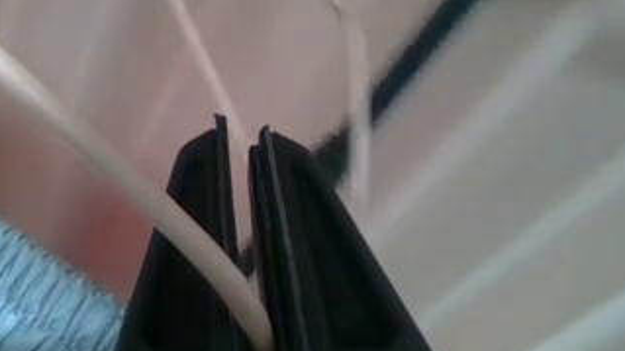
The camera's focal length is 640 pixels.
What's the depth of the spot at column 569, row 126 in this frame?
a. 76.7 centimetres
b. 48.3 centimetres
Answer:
a
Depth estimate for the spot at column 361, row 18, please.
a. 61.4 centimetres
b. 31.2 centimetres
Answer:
a
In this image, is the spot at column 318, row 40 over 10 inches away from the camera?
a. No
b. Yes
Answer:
b
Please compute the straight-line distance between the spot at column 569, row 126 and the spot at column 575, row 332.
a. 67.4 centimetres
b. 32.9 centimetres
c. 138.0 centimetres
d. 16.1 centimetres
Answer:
b
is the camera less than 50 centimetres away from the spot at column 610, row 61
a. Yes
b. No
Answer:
b
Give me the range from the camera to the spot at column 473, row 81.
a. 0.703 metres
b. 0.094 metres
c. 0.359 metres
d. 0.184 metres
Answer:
a
